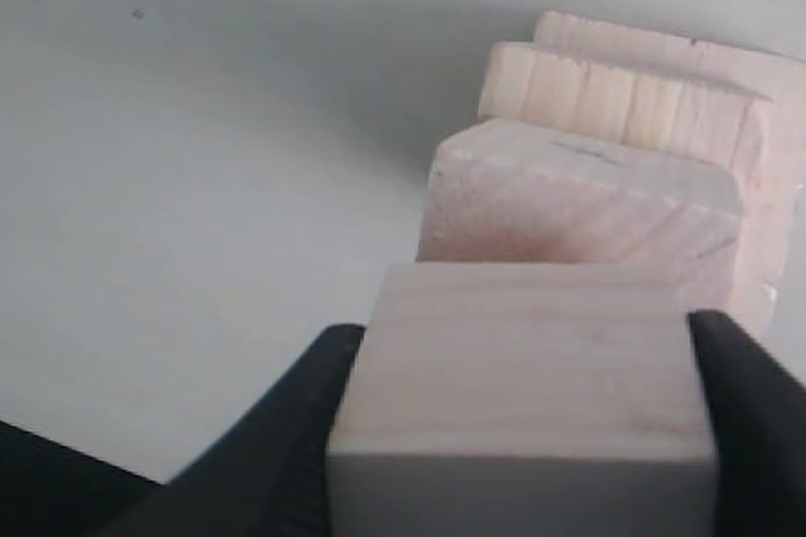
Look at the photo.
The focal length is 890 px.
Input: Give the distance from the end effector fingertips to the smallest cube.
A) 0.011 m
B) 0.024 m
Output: B)
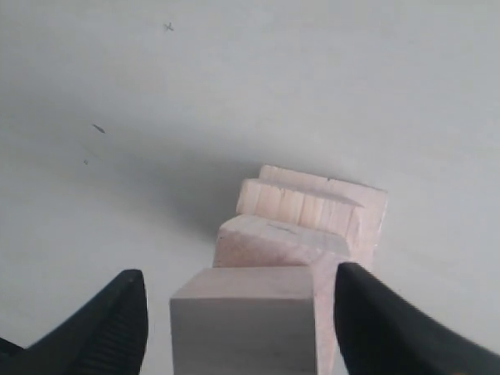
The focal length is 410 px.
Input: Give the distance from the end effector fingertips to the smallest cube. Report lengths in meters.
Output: 0.010 m
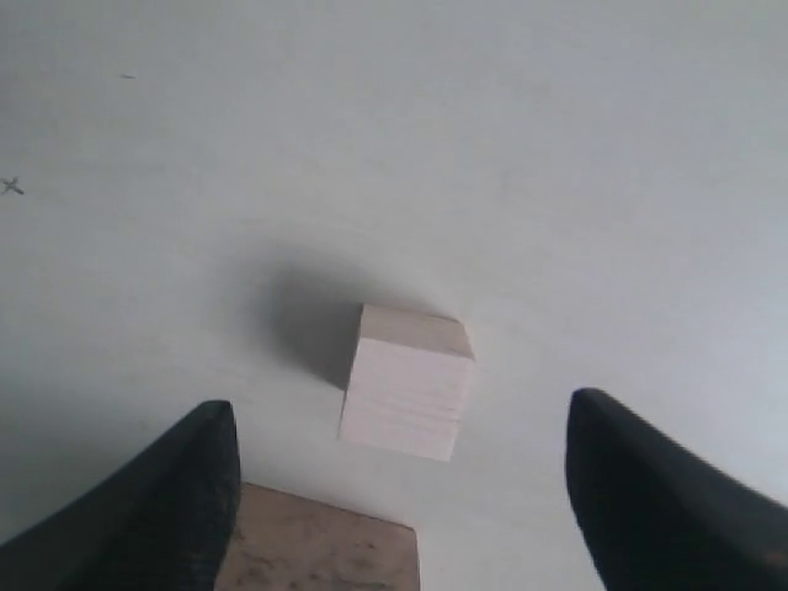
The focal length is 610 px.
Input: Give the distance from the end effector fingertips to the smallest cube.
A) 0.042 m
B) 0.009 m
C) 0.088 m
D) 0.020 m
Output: C)
